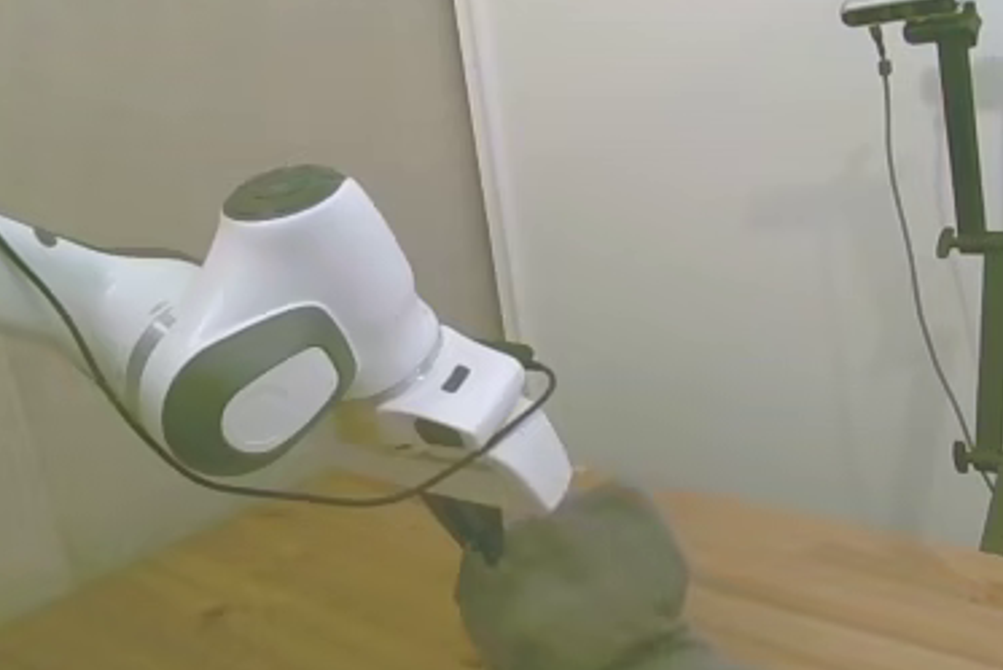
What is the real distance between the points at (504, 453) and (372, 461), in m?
0.141
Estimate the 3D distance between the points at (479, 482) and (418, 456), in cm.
4.7
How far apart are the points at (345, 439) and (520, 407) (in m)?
0.150
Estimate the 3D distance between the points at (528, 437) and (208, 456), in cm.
19.4
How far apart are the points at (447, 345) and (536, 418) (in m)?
0.073
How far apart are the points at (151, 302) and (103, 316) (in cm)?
3.7
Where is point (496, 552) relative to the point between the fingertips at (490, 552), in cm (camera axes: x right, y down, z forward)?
0.5, -0.3, -1.1
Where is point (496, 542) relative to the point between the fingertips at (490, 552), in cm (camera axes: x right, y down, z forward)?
0.5, -1.2, -1.6
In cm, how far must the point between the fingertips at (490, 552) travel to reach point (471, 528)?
4.8
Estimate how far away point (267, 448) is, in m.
0.575
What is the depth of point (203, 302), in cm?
56.6
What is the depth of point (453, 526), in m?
0.776
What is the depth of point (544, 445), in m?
0.671
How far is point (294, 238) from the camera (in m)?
0.567
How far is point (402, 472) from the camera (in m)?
0.735
